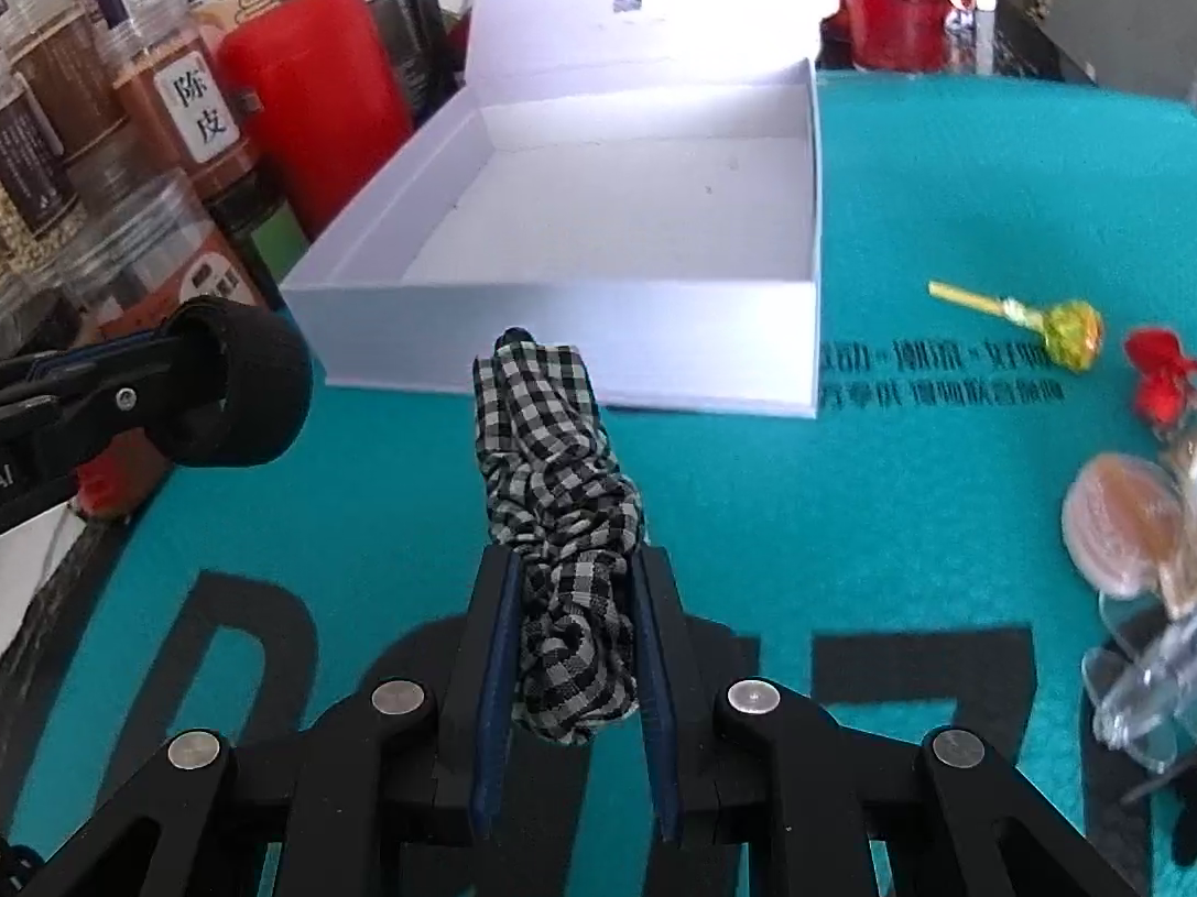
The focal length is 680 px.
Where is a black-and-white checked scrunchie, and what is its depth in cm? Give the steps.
Location: (552, 474)
Edge pixels: (496, 543), (644, 522)
Apparent span = √((644 − 496)² + (543 − 522)²) = 149 px
Actual span ≈ 2.8 cm
Depth = focal length × actual span ÷ apparent span = 680 × 2.8 ÷ 149 = 12.8 cm
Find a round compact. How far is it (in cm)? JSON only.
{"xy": [1113, 524], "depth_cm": 15.9}
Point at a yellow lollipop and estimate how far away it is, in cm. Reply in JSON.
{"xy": [1058, 326], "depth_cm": 21.3}
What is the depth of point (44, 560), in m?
0.27
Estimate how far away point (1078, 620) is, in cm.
15.7
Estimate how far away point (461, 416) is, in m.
0.28
